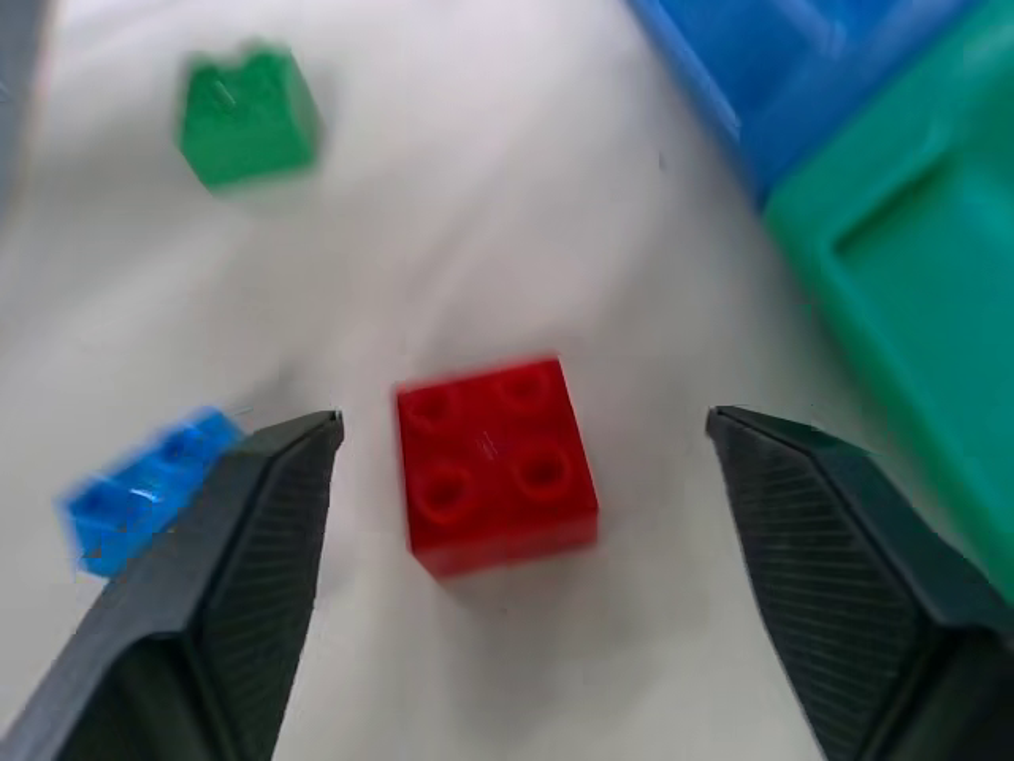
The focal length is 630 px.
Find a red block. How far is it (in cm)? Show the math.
Position in the image: (495, 463)
Edge pixels: (470, 375), (512, 564)
Size in pixels = √((512 − 470)² + (564 − 375)²) = 194 px
Physical size ≈ 3.6 cm
Depth = focal length × physical size ÷ size in pixels = 630 × 3.6 ÷ 194 = 11.7 cm
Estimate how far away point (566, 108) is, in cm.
18.3
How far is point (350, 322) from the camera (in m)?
0.158
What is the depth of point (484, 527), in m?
0.104
